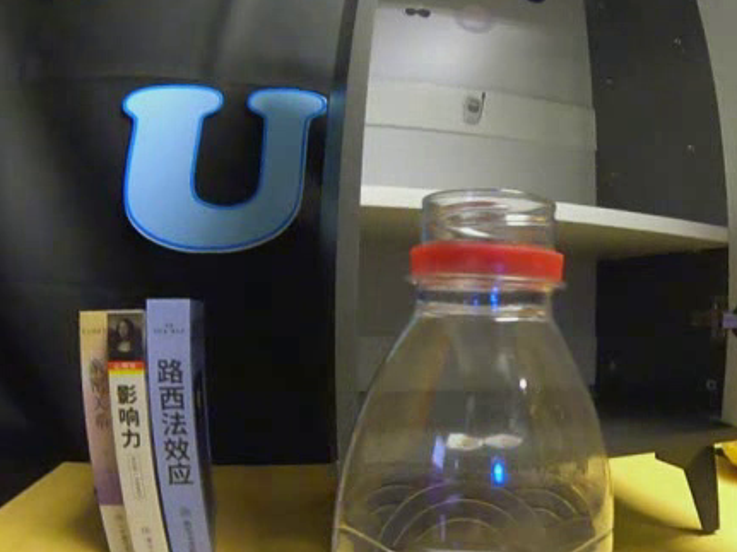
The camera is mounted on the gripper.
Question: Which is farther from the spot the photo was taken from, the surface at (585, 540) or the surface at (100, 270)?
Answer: surface at (100, 270)

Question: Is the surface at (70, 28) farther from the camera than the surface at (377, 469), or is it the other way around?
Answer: surface at (70, 28)

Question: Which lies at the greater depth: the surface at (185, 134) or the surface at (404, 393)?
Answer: surface at (185, 134)

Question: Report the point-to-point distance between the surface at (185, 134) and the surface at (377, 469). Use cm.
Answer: 80.8

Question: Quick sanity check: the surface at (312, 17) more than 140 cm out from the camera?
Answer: No.

